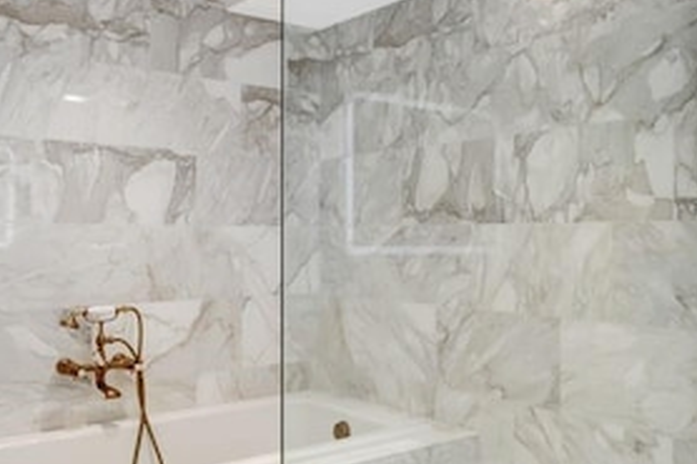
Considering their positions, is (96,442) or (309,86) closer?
(309,86)

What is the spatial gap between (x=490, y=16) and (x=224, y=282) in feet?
6.11

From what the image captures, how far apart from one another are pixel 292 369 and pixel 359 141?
55 cm

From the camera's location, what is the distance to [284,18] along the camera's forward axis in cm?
179

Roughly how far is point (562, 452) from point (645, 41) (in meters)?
1.23

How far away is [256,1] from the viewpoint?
340 centimetres

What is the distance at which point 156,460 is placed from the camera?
3233 mm

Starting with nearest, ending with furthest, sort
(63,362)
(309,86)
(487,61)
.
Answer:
(309,86), (487,61), (63,362)

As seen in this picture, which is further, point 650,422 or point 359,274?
point 650,422

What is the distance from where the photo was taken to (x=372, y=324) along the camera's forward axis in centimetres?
189

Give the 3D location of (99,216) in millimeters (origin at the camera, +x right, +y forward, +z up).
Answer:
(-967, 3201, 52)

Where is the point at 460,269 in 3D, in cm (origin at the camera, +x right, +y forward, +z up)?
(30, 206, -10)

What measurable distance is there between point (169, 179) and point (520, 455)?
1.93m

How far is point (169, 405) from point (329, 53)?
2.03 metres

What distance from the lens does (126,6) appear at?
3293mm

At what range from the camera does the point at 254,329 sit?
3.55 metres

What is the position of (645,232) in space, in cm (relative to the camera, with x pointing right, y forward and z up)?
(88, 221, 0)

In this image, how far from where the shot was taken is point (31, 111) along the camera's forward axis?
3.07 metres

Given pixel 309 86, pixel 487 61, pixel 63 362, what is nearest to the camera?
pixel 309 86

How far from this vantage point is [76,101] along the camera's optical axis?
3.18 m

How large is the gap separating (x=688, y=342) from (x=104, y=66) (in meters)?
2.42

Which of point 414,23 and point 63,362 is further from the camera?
point 63,362

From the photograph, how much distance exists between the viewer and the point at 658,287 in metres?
2.20
